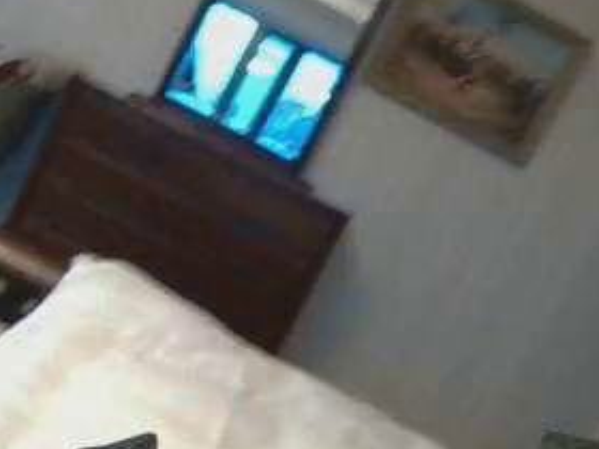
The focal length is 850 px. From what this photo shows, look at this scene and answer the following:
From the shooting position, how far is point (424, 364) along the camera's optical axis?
3.751 m

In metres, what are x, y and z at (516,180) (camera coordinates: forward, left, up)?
(3.673, -0.944, 0.188)

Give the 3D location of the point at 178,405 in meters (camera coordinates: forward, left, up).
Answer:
(1.179, 0.169, -0.255)

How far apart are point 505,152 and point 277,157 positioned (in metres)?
0.988

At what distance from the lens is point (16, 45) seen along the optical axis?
350.9 cm

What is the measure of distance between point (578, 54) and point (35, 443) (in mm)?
3233

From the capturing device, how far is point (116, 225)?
10.387 ft

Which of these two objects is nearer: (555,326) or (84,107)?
(84,107)

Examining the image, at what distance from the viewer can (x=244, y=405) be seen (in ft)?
4.341

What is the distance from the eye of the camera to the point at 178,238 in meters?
3.175

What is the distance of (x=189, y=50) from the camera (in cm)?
353.6

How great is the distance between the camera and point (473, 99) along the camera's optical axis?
11.894ft

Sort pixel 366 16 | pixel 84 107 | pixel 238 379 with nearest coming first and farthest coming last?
pixel 238 379 < pixel 84 107 < pixel 366 16

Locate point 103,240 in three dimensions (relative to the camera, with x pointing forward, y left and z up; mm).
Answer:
(3173, 732, -63)

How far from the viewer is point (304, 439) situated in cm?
131.1

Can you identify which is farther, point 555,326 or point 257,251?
point 555,326

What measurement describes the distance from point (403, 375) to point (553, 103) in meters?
1.352

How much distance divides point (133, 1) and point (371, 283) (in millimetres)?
1563

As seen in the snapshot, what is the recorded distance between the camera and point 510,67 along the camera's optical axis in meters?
3.616

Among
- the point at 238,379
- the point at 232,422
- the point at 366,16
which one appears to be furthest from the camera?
the point at 366,16

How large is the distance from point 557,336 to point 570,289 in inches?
8.64

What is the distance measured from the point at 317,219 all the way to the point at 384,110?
2.339ft

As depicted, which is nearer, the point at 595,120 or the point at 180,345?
the point at 180,345
